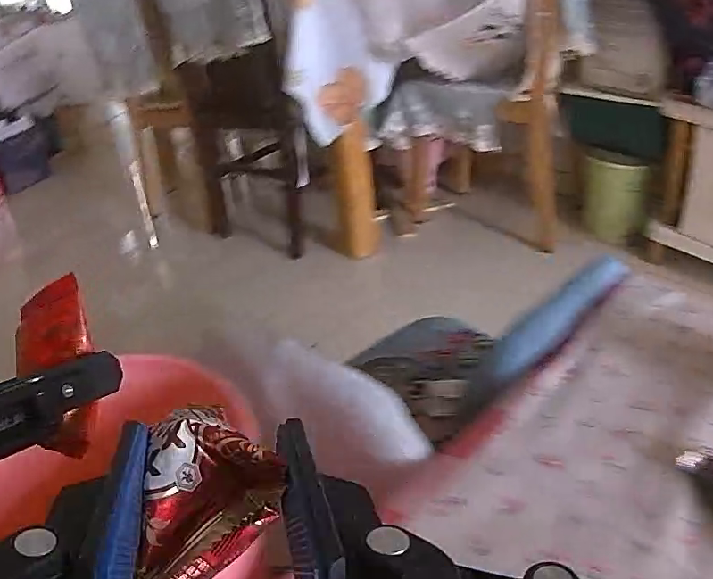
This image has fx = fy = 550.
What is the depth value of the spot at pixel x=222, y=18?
About 115.0 centimeters.
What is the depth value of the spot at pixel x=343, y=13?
About 117.5 centimeters.
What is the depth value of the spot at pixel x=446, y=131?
About 144.0 centimeters.
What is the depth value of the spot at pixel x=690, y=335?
About 42.7 centimeters.
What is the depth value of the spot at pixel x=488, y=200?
About 179.6 centimeters.
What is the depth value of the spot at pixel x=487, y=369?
About 42.8 centimeters.
